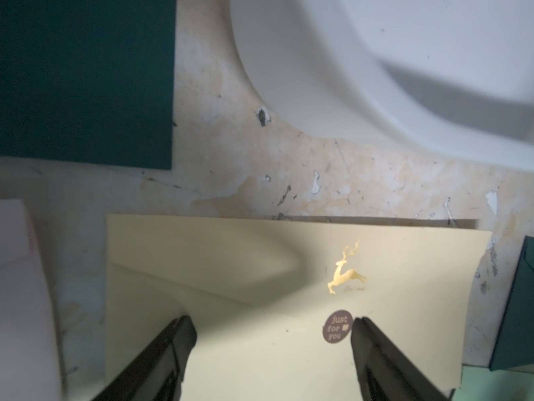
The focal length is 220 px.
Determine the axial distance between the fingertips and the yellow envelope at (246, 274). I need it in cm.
1.3 cm in the pointing direction.
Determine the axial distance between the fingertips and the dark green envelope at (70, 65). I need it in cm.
2.2 cm in the pointing direction.
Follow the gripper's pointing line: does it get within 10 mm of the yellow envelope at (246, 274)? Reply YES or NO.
NO
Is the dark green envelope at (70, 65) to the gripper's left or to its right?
From what I can see, left.
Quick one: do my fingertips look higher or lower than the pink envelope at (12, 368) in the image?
The fingertips are higher in the image.
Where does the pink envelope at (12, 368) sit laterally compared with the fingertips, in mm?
93 mm left, approximately.
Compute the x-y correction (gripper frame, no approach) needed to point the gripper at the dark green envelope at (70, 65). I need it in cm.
Move 6.8 cm left and 9.2 cm up.
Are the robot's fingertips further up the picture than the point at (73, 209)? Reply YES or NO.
NO.
